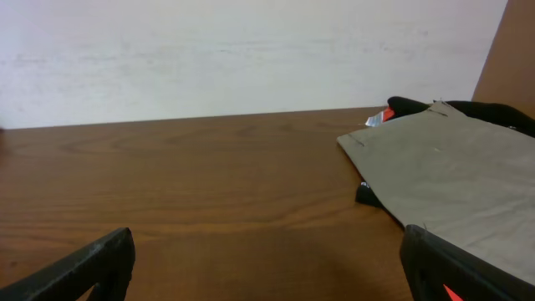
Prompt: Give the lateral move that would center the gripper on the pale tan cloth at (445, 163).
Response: 250 mm right

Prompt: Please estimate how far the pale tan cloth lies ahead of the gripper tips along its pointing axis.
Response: 265 mm

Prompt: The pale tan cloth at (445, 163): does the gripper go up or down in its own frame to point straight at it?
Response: down

